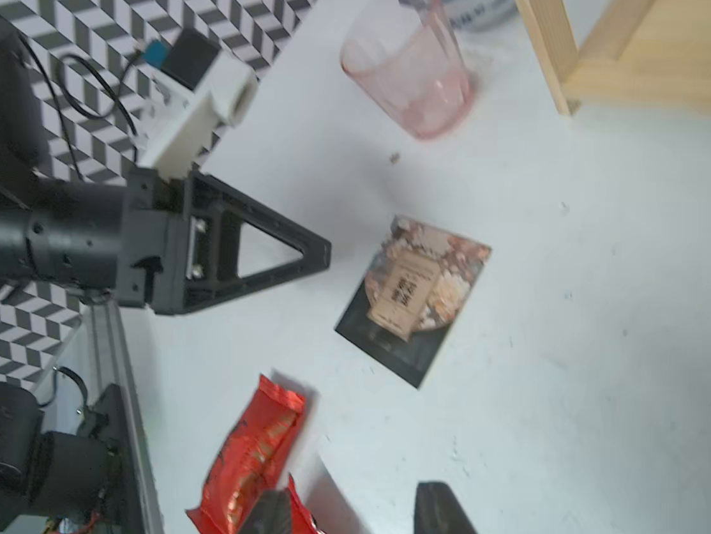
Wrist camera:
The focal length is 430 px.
If the robot turned its wrist camera as little as possible so that the crinkled red foil pouch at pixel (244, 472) ended up dead centre, would it turn left or right?
Left
If the arm must stay on the far side of the crinkled red foil pouch from the pink cup, which side of the crinkled red foil pouch should it be on, left or right?
Left
Which is nearer to bumping into the top border of the picture: the crinkled red foil pouch or the pink cup?
The pink cup
